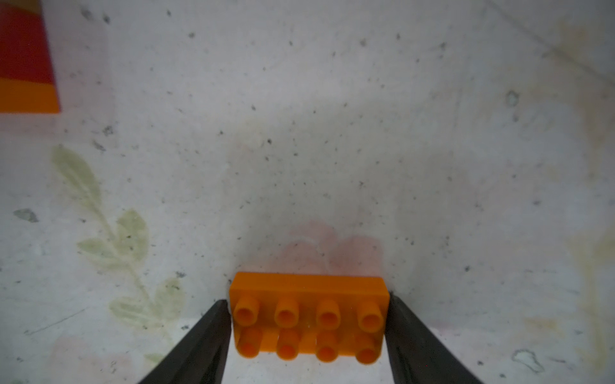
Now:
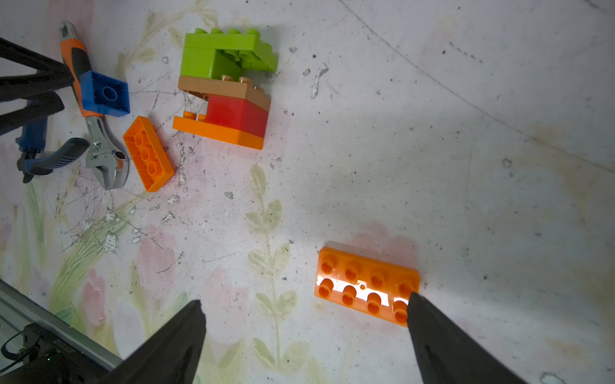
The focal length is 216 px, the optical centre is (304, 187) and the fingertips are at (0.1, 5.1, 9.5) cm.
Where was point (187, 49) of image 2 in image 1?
out of view
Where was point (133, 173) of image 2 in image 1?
out of view
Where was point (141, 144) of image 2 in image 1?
out of view
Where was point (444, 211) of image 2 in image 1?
[418, 189]
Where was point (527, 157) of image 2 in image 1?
[540, 86]
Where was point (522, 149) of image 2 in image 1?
[537, 71]
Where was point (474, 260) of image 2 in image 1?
[455, 250]
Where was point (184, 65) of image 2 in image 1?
out of view
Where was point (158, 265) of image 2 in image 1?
out of view
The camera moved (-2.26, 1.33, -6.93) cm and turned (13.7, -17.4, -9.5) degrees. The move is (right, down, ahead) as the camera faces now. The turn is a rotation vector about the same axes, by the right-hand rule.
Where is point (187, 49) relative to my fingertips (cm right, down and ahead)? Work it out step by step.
In image 1: out of view, so can't triangulate
Depth ≈ 16.0 cm
Right of the camera ≈ -8.7 cm
Down from the camera ≈ -9.6 cm
From the fingertips = (right, down, depth) - fingertips = (-8.7, -9.6, 16.0) - (0.1, 5.1, 9.5) = (-8.8, -14.7, 6.5) cm
Would the fingertips close on that exact spot? no
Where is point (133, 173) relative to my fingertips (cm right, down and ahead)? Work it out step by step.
In image 1: out of view, so can't triangulate
Depth ≈ 23.6 cm
Right of the camera = (x - centre x) × depth / focal length = (133 - 304) × 23.6 / 216 = -18.7 cm
Down from the camera = (y - centre y) × depth / focal length = (173 - 187) × 23.6 / 216 = -1.5 cm
From the fingertips = (right, down, depth) - fingertips = (-18.7, -1.5, 23.6) - (0.1, 5.1, 9.5) = (-18.8, -6.6, 14.1) cm
Would the fingertips close on that exact spot? no
